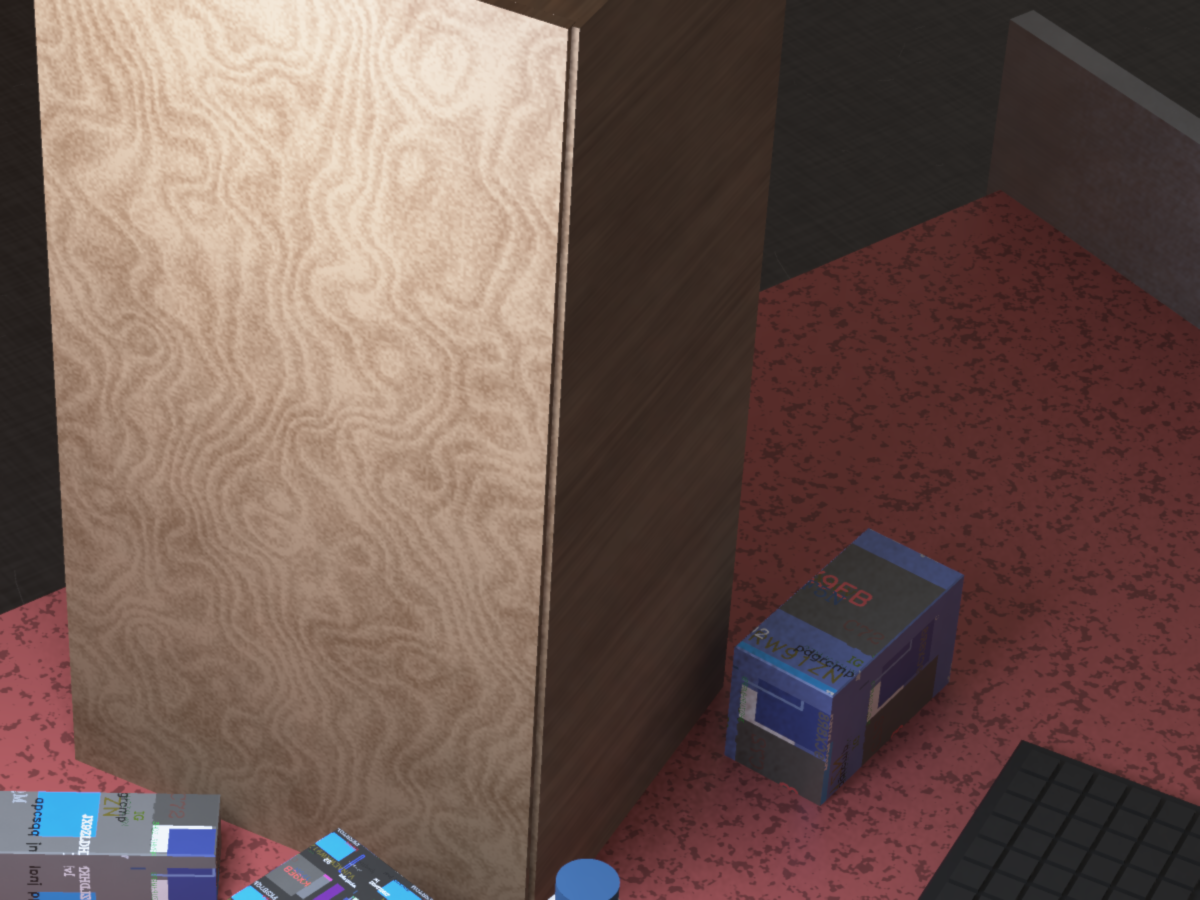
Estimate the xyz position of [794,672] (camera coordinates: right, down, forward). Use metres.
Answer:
(0.100, 0.115, 1.920)

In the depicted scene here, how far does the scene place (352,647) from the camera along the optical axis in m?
1.806

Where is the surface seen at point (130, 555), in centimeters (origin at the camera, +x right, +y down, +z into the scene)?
(-23.2, 5.2, 184.6)

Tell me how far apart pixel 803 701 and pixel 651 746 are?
85 millimetres

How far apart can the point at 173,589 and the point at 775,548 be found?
1.362ft

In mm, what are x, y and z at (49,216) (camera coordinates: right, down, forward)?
(-257, -109, 1741)

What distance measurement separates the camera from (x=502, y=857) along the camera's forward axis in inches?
72.40

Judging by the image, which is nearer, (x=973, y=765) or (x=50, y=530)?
(x=973, y=765)

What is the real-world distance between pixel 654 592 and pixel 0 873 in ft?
1.163

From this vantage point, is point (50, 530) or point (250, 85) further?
point (50, 530)

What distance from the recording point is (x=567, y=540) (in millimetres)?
1725

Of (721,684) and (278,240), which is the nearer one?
(278,240)

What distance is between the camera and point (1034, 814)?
1934 millimetres

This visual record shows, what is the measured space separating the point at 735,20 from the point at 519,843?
42.1 cm

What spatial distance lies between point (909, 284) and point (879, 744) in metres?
0.430

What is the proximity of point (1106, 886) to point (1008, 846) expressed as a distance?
55mm

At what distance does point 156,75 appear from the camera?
165.9 cm

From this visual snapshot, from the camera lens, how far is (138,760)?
1932mm

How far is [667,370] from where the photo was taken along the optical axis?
5.821 feet

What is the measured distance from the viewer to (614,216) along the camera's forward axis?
1.644 meters

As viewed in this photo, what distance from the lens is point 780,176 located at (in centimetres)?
351.2

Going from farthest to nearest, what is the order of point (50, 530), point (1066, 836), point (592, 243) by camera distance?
point (50, 530), point (1066, 836), point (592, 243)

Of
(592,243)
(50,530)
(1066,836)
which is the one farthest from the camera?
(50,530)
